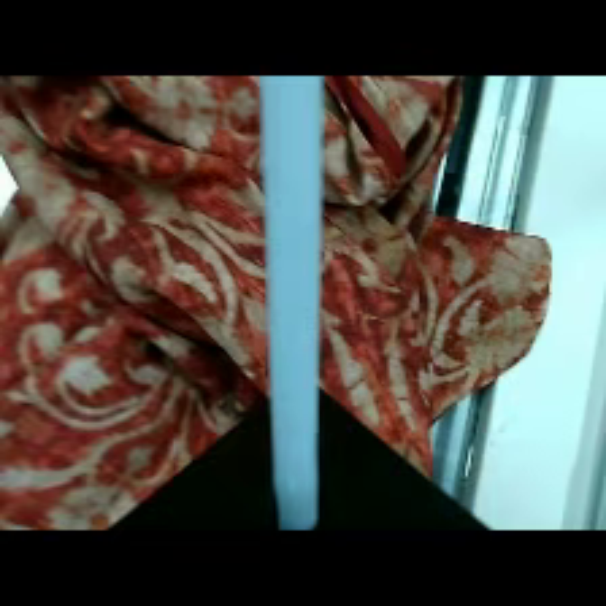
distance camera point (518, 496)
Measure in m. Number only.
0.392
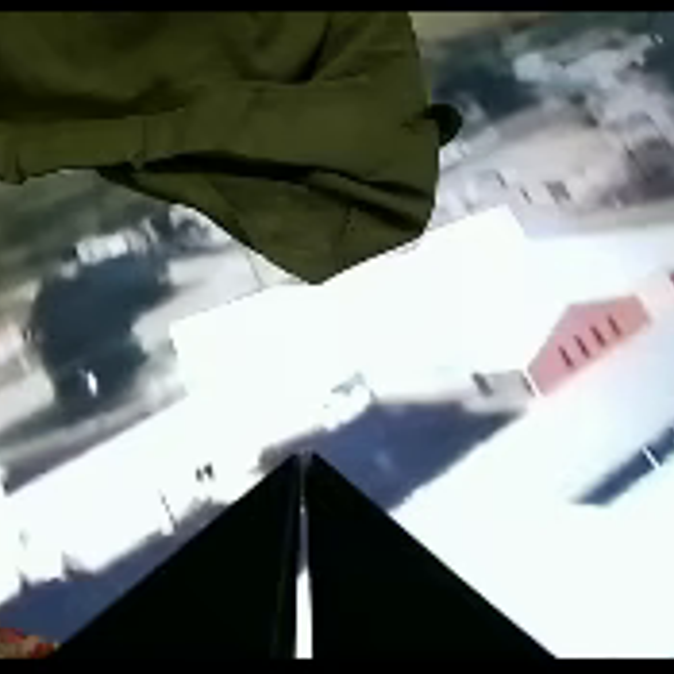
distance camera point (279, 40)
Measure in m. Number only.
0.562
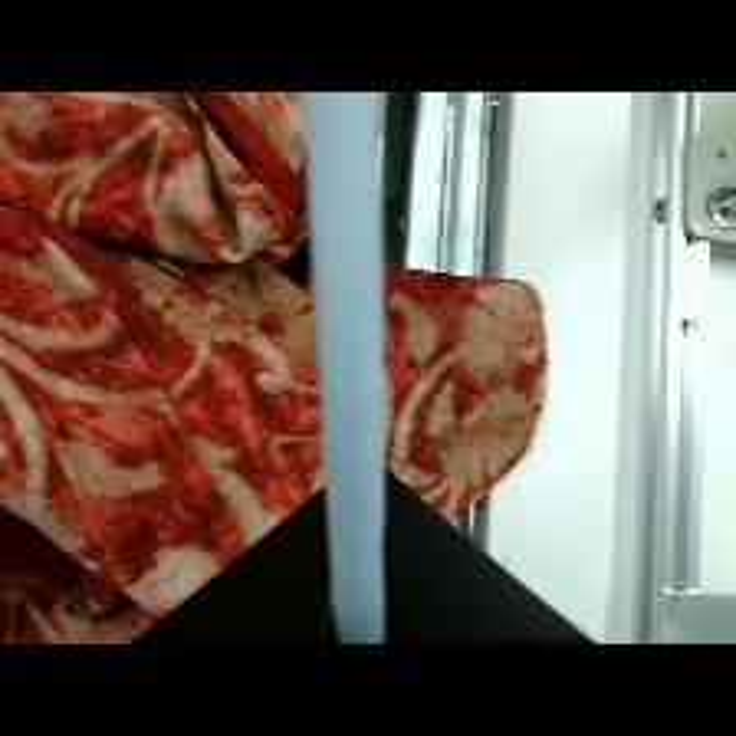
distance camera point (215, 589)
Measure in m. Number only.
0.074
